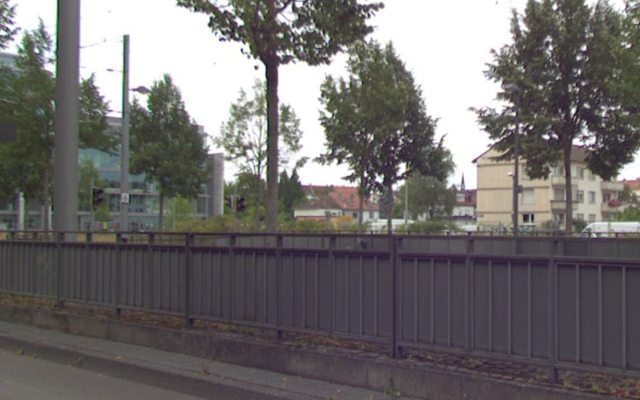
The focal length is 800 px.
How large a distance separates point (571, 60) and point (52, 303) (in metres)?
23.1

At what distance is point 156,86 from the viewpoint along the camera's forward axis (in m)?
53.0

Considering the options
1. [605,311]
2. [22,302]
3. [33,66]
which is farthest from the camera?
[33,66]

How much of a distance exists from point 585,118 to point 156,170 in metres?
29.9

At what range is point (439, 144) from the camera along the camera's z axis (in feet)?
127

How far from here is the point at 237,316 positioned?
25.2 ft

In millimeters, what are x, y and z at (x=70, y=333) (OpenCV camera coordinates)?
(-2886, 1523, 9670)

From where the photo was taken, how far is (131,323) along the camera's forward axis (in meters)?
8.95

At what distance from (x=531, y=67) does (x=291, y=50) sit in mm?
26201

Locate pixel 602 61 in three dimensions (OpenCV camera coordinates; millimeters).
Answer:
(10369, -4941, 28427)

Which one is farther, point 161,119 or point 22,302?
point 161,119

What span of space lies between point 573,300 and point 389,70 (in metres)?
18.6

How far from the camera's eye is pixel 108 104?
40.4 m

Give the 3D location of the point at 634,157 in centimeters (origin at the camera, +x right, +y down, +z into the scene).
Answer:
(1270, -166, 3114)

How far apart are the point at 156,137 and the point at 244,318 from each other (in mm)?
46204

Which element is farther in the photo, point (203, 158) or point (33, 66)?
point (203, 158)

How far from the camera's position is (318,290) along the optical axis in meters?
6.82

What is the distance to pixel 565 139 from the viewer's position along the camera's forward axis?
3092cm

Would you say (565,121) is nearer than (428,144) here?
Yes

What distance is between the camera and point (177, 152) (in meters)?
51.4

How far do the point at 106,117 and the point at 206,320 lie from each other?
30726 mm

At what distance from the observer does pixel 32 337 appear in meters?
9.83

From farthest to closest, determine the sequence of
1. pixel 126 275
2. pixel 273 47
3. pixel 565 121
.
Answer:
1. pixel 565 121
2. pixel 126 275
3. pixel 273 47
